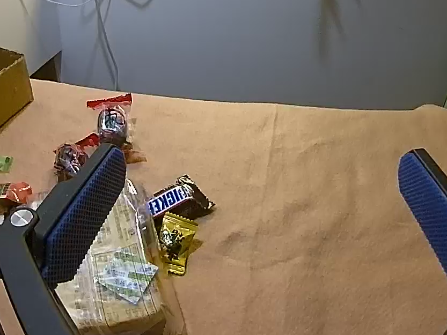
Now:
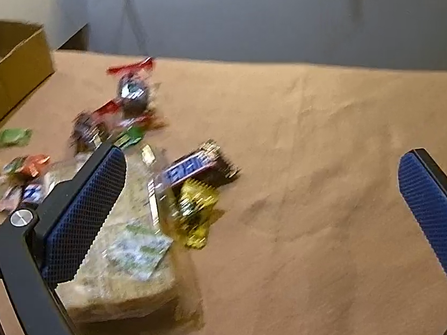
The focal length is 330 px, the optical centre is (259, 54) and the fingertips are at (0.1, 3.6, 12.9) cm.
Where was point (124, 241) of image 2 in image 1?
[113, 268]
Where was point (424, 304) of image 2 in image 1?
[394, 324]
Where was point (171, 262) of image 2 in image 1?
[158, 288]
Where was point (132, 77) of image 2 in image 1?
[111, 111]
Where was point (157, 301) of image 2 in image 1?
[146, 323]
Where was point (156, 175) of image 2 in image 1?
[138, 206]
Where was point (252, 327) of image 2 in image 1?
out of view
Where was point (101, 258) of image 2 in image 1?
[92, 283]
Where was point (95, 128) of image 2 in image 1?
[77, 160]
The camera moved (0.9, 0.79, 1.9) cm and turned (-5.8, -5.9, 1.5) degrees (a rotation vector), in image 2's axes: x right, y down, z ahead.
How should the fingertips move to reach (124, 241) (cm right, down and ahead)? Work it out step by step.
Match in image 1: (113, 268)
Lens distortion: too large to triangulate
Depth by eye ~ 15.7 cm
Right of the camera ~ -7.8 cm
Down from the camera ~ 10.9 cm
Offset = (right, down, depth) - fingertips = (-7.8, 10.9, 15.7) - (0.1, 3.6, 12.9) = (-7.9, 7.3, 2.8) cm
Between the fingers? no
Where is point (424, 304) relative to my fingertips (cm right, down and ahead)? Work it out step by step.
Match in image 1: (394, 324)
Lens distortion: too large to triangulate
Depth by eye ~ 14.4 cm
Right of the camera ~ 10.5 cm
Down from the camera ~ 16.0 cm
Offset = (right, down, depth) - fingertips = (10.5, 16.0, 14.4) - (0.1, 3.6, 12.9) = (10.4, 12.4, 1.5) cm
Between the fingers? no
